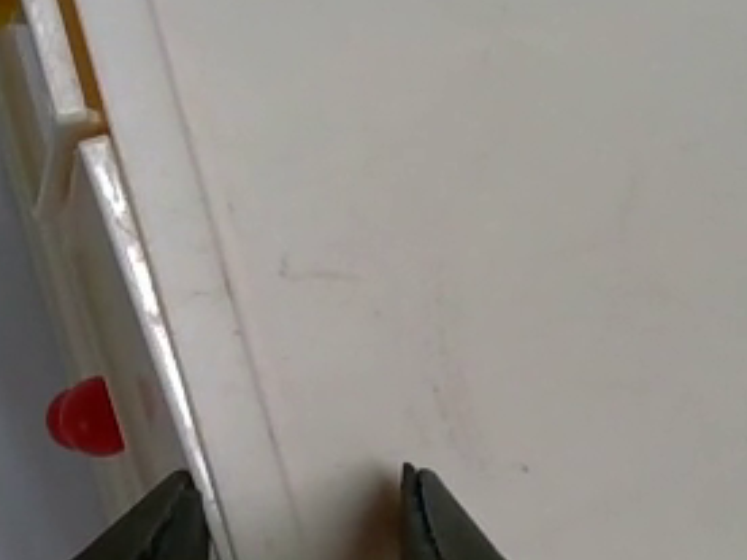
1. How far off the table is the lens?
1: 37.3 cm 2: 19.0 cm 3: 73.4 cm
1: 37.3 cm
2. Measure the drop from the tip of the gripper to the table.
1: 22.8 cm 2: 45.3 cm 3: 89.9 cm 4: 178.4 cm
1: 22.8 cm
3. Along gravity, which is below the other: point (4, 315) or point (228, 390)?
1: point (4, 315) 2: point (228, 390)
1: point (4, 315)
